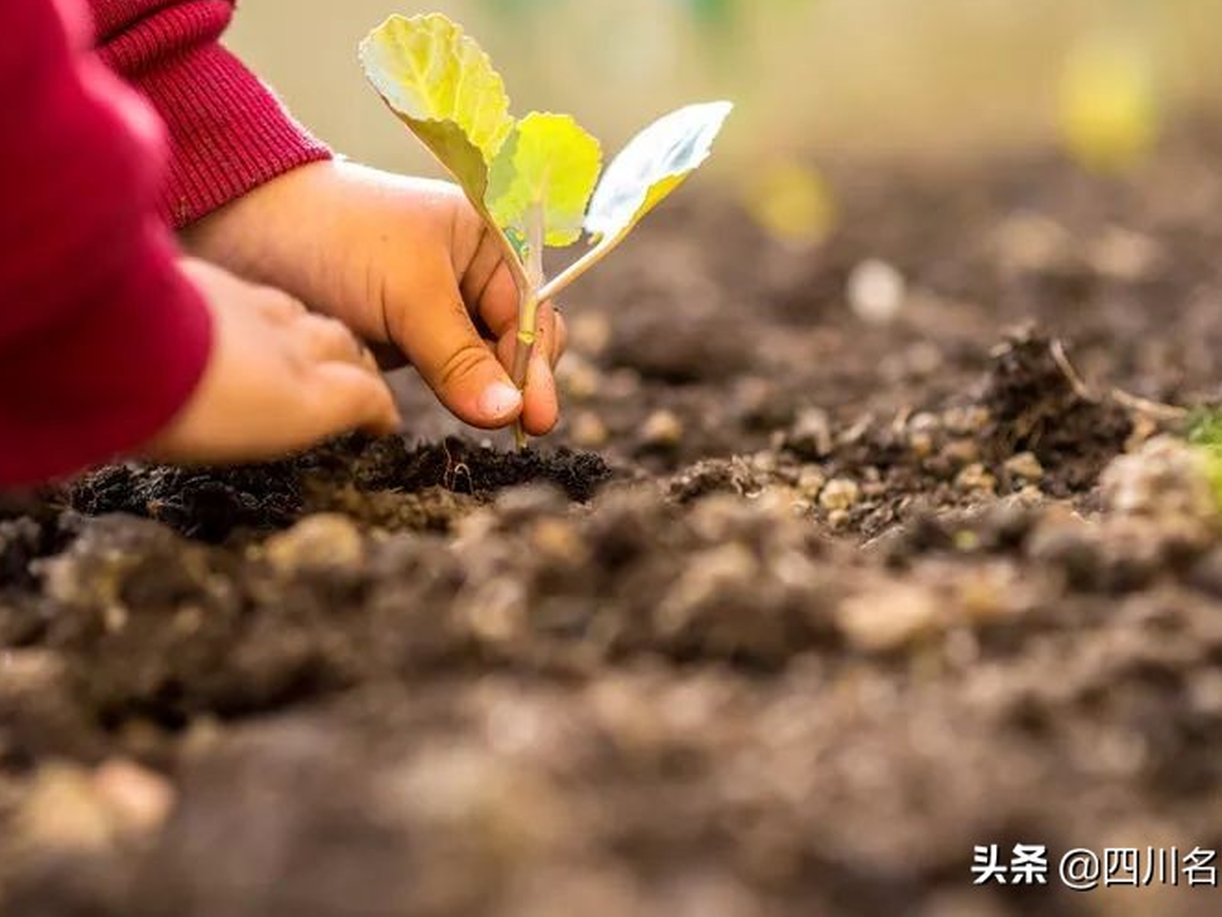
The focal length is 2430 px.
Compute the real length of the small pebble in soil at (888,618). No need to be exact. Measured along its longest side, the small pebble in soil at (888,618) is about 20 millimetres.
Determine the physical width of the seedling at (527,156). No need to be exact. The seedling at (527,156) measures 83 millimetres across.
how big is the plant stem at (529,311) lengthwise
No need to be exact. In the real world, the longest dimension of the plant stem at (529,311) is about 66 millimetres.
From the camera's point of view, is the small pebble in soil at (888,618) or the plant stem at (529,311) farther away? Comparing how far the plant stem at (529,311) and the small pebble in soil at (888,618) are from the camera, the farther is the plant stem.
